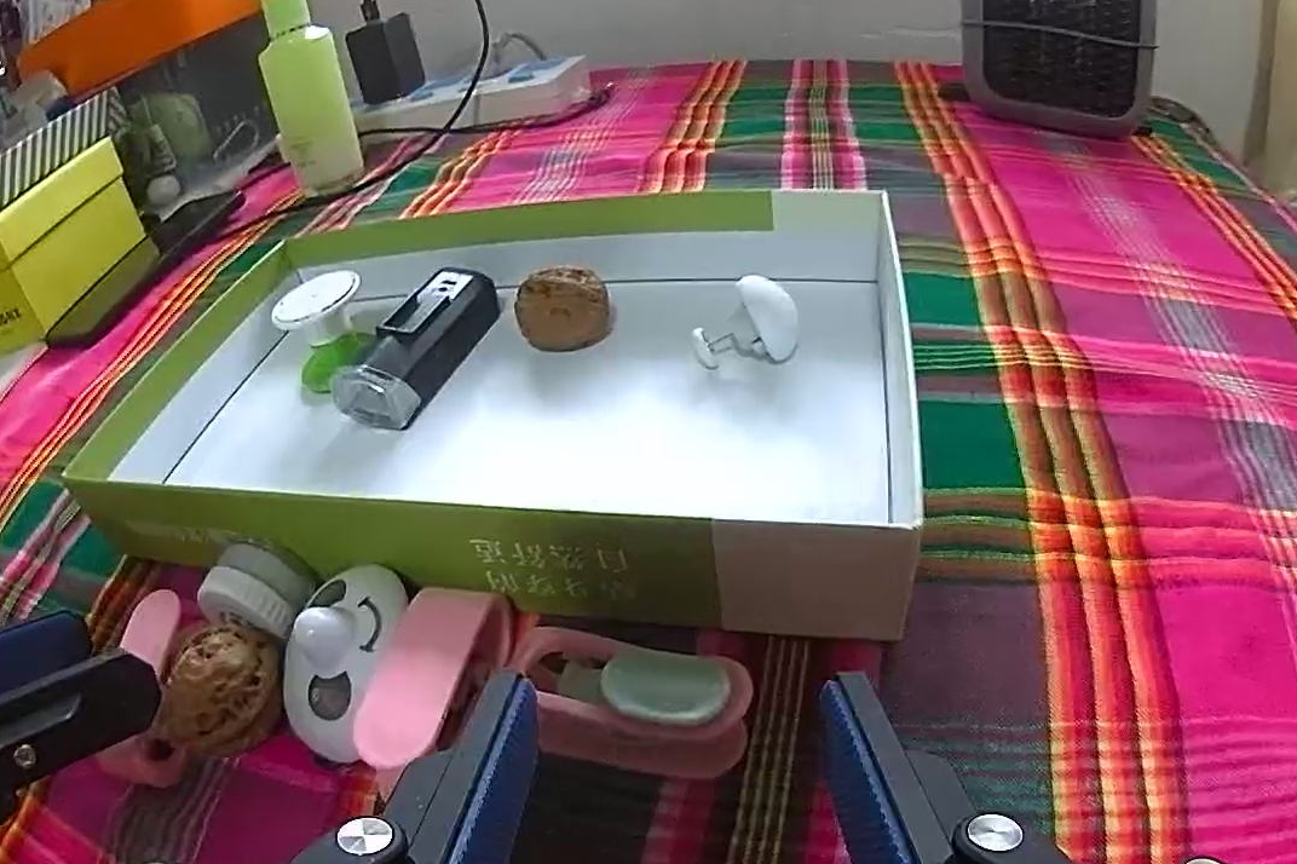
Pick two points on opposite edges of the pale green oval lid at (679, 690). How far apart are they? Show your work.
True size ≈ 2.3 cm
Endpoints: (600, 678), (729, 698)
Apparent size = √((729 − 600)² + (698 − 678)²) = 131 px
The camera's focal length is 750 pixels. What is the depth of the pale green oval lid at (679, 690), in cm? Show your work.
Depth = focal length × true size ÷ apparent size = 750 × 2.3 ÷ 131 = 13.2 cm
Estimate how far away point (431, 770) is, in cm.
9.1
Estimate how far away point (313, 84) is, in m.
0.372
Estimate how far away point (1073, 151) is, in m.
0.338
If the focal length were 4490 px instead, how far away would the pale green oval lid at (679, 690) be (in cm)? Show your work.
Depth = focal length × true size ÷ apparent size = 4490 × 2.3 ÷ 131 = 78.8 cm
